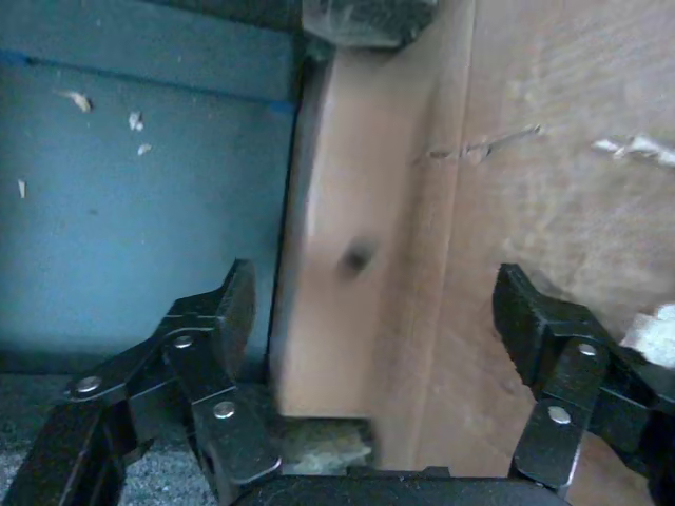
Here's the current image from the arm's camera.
Question: How far back from the lens is the spot at (131, 201)? A rough figure will do.
Answer: ~11 in.

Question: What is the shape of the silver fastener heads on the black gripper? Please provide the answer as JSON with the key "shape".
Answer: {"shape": "round"}

Question: From this vantage point, how far off is pixel (158, 57)? A rough figure will do.
Answer: ~10 in.

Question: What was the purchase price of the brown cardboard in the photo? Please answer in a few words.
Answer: The photo cannot show that.

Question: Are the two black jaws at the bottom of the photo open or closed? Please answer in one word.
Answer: Open

Question: I'm wondering how far pixel (253, 228) is from the spot at (131, 201). A rough figure will do.
Answer: ~3 in.

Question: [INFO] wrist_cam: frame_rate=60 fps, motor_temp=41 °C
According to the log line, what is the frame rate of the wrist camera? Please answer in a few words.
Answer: 60 fps

